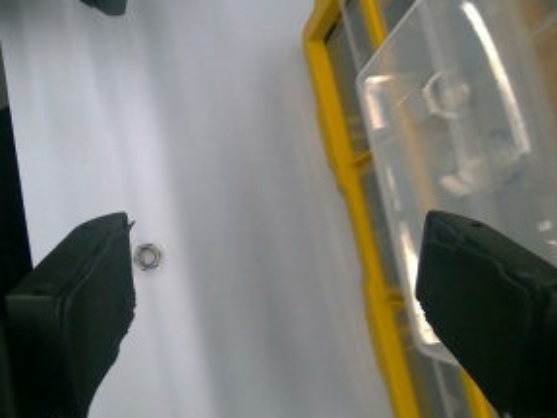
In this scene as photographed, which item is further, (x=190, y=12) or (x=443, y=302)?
(x=190, y=12)

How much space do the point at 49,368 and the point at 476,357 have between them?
77 millimetres

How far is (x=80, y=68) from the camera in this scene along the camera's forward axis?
35.9cm

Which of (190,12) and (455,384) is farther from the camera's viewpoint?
(190,12)

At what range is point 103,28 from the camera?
37.1cm

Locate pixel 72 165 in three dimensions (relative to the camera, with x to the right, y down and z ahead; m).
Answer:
(-0.176, -0.037, 0.343)

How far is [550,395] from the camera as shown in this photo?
75mm

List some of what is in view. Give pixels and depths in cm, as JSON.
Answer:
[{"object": "nut", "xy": [147, 258], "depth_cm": 34.5}]

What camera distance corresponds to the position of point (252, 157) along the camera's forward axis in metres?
0.384

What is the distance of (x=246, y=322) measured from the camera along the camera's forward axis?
35.8 cm

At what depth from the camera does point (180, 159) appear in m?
0.368

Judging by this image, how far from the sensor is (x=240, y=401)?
34.6 cm

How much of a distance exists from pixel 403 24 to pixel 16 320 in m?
0.270

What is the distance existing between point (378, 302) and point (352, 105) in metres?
0.169

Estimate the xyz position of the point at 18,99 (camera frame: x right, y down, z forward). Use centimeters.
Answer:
(-22.4, -9.4, 34.0)

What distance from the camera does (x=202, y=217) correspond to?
14.32 inches

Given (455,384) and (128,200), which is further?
(128,200)

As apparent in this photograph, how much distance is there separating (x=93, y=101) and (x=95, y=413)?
0.853 feet
